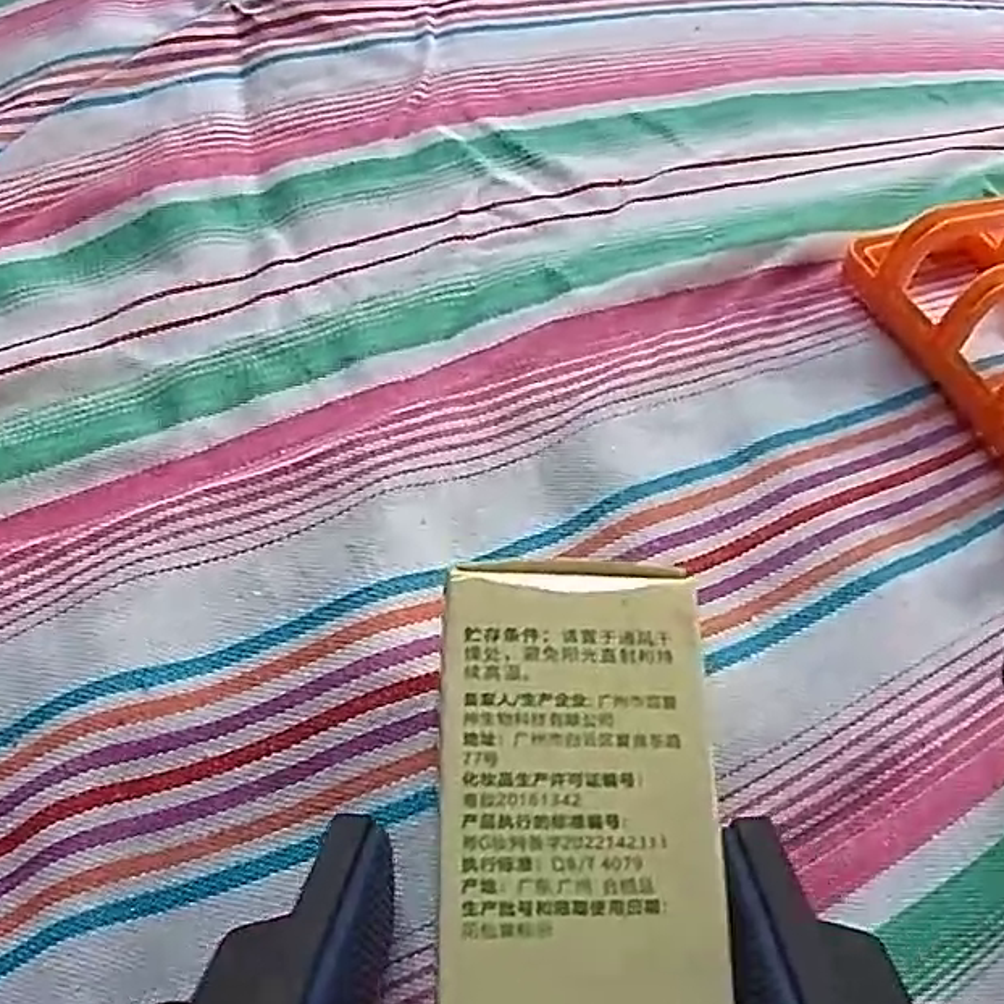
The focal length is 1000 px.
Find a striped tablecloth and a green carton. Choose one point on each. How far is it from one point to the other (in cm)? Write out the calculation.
Striped tablecloth: pixel (410, 178), depth: about 19.8 cm
Green carton: pixel (583, 874), depth: about 9.9 cm
Gap in the image plane: about 12.0 cm
Depth gap = 19.8 - 9.9 = 9.9 cm
Total distance = sqrt(gap in the image plane^2 + depth gap^2) = sqrt(12.0^2 + 9.9^2) = 15.6 cm
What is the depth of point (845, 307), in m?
0.197
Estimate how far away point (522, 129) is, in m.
0.213
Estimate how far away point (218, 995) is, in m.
0.085
